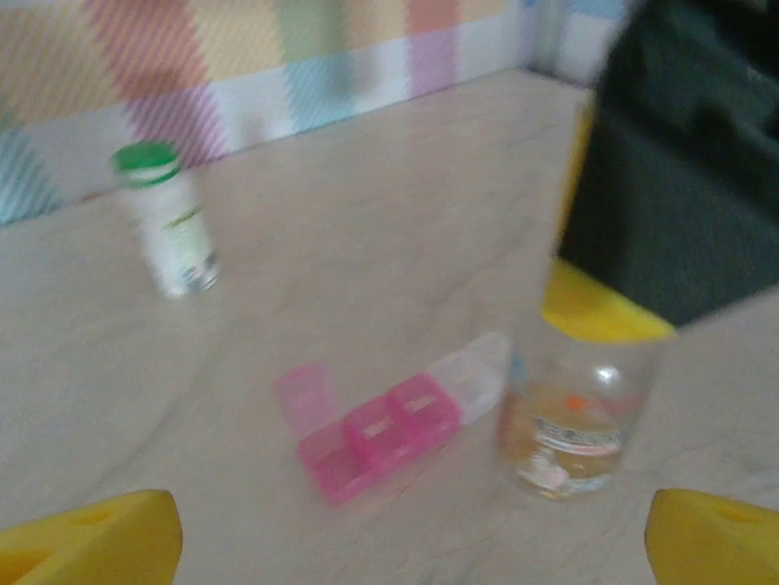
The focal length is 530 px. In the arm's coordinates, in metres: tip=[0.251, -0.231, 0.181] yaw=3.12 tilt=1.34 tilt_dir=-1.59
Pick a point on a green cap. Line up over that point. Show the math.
Green cap: pixel (144, 163)
Where the gripper would land: below the image
Error right in the image ≈ -0.173 m
Error up in the image ≈ 0.277 m
Image right, in the arm's axes = (cos(yaw), sin(yaw)) = (cos(3.12), sin(3.12)) = (-1.000, 0.022)
Image up, in the arm's axes = (-sin(yaw), cos(yaw)) = (-0.022, -1.000)
Move = error right * image right + error up * image up = -0.173 * (-1.000, 0.022) + 0.277 * (-0.022, -1.000) = (0.167, -0.281) m
Target = tip + move = (0.251, -0.231) + (0.167, -0.281) = (0.418, -0.512) m
Distance to move = sqrt(0.167^2 + (-0.281)^2) = 0.327 m
Lined up already (within 0.02 m)? 0.327 >= 0.02, so no
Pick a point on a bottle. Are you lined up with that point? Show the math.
Bottle: pixel (163, 199)
Where the gripper would land: below the image
Error right in the image ≈ -0.166 m
Error up in the image ≈ 0.272 m
Image right, in the arm's axes = (cos(yaw), sin(yaw)) = (cos(3.12), sin(3.12)) = (-1.000, 0.022)
Image up, in the arm's axes = (-sin(yaw), cos(yaw)) = (-0.022, -1.000)
Move = error right * image right + error up * image up = -0.166 * (-1.000, 0.022) + 0.272 * (-0.022, -1.000) = (0.160, -0.276) m
Target = tip + move = (0.251, -0.231) + (0.160, -0.276) = (0.411, -0.507) m
Distance to move = sqrt(0.160^2 + (-0.276)^2) = 0.319 m
Lined up (within 0.02 m)? 0.319 >= 0.02, so no
